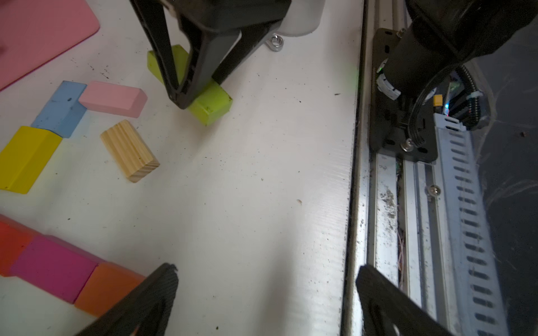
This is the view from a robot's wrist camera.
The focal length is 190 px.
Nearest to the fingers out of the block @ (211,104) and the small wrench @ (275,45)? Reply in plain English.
In the comparison of the block @ (211,104) and the small wrench @ (275,45), the gripper's nearest is the block.

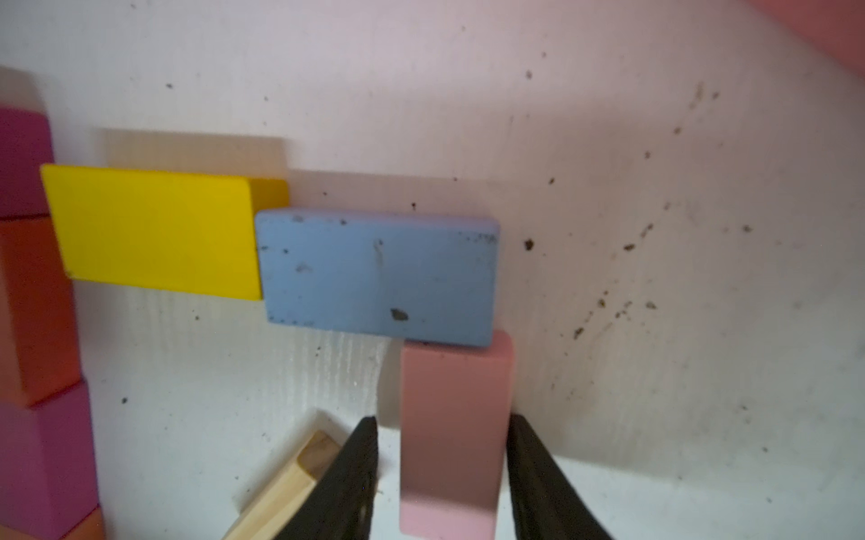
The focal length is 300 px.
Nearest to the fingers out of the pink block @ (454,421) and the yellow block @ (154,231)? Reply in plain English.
In the comparison of the pink block @ (454,421) and the yellow block @ (154,231), the gripper's nearest is the pink block.

